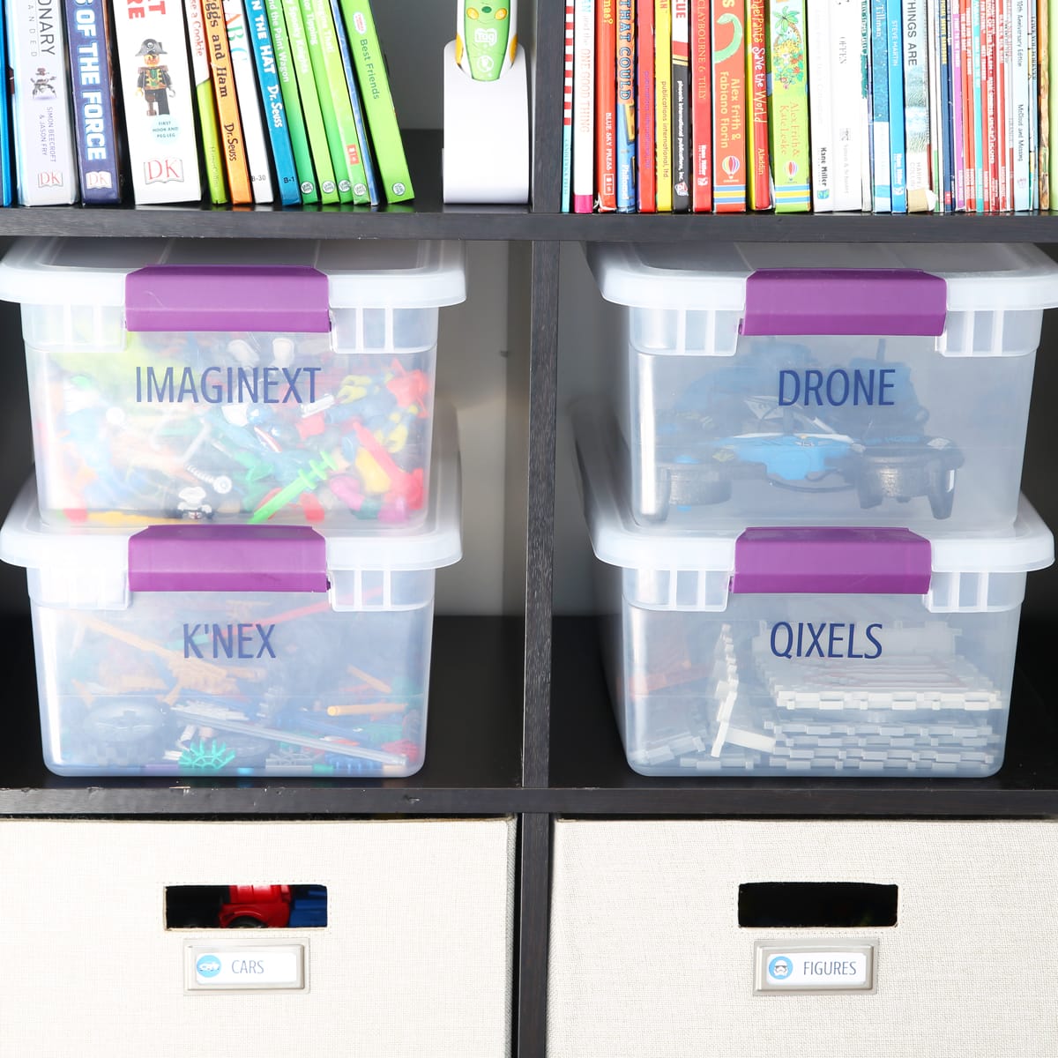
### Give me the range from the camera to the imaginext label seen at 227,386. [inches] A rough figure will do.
Approximately 58 inches

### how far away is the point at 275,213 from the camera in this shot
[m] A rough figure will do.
Approximately 1.42 meters

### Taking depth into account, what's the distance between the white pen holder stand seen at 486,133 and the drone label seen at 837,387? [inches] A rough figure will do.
Approximately 11 inches

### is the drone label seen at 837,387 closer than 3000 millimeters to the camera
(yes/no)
Yes

